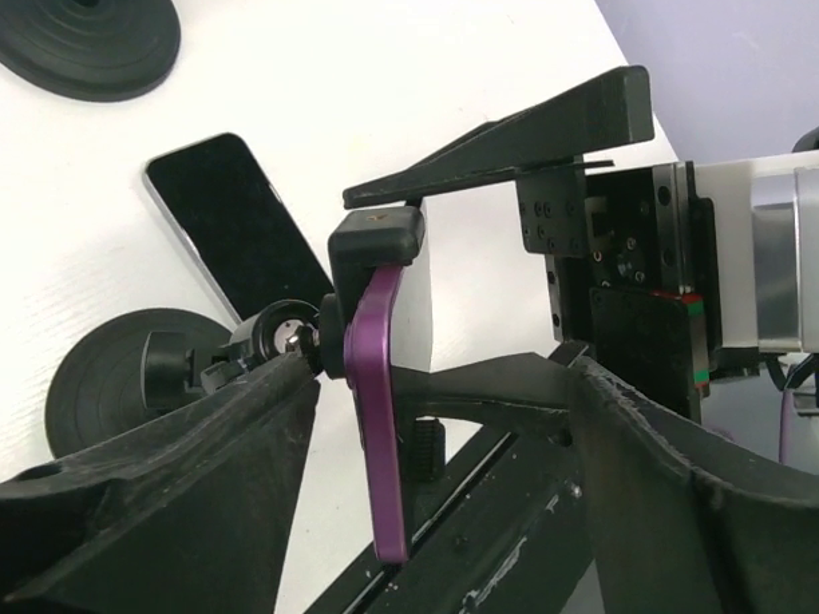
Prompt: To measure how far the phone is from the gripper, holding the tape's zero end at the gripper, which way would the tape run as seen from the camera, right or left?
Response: left

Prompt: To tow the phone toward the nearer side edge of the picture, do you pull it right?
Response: no

